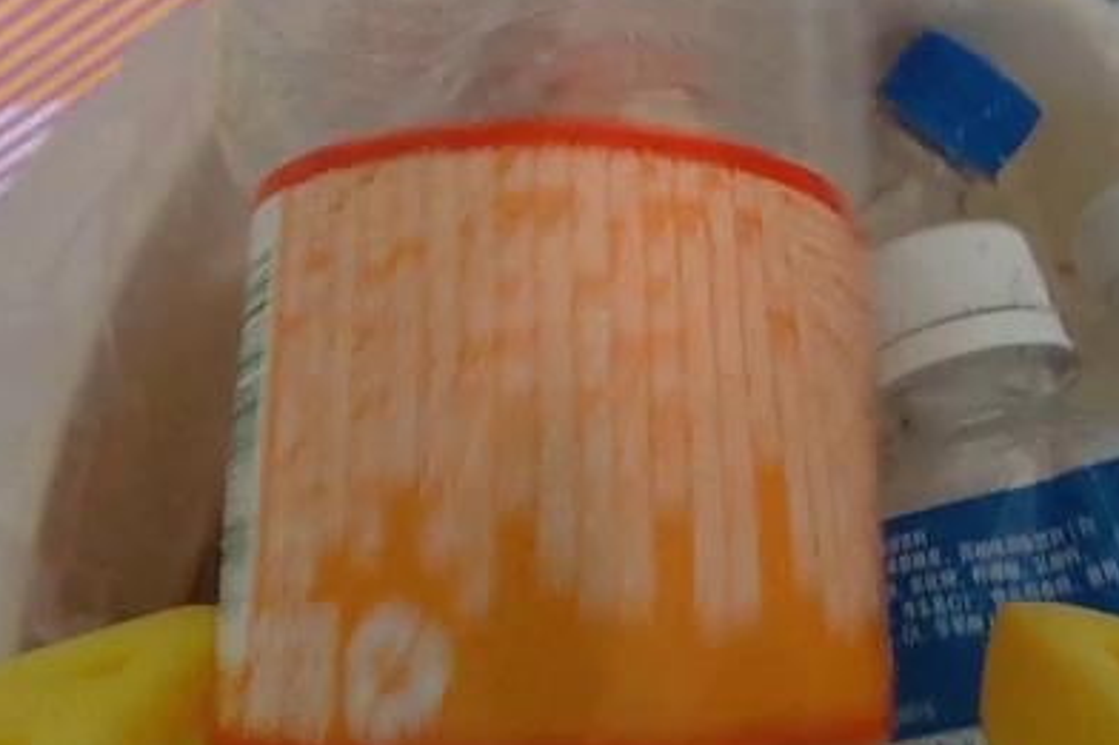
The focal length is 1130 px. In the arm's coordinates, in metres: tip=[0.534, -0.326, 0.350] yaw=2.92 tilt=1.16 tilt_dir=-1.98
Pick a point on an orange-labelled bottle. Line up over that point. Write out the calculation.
Orange-labelled bottle: at (555, 498)
Spot straight below the gripper: (524, 733)
Error right in the image ≈ -0.016 m (measured parallel to the ground, though from here the point appears right of the landing spot)
Error up in the image ≈ 0.002 m
Image right, in the arm's axes = (cos(yaw), sin(yaw)) = (cos(2.92), sin(2.92)) = (-0.976, 0.220)
Image up, in the arm's axes = (-sin(yaw), cos(yaw)) = (-0.220, -0.976)
Move = error right × image right + error up × image up = -0.016 × (-0.976, 0.220) + 0.002 × (-0.220, -0.976) = (0.015, -0.005) m
Target = tip + move = (0.534, -0.326) + (0.015, -0.005) = (0.549, -0.331) m
Length of the move = √(0.015² + (-0.005)²) = 0.016 m
Lined up before moving (within 0.02 m)? 0.016 < 0.02, so yes
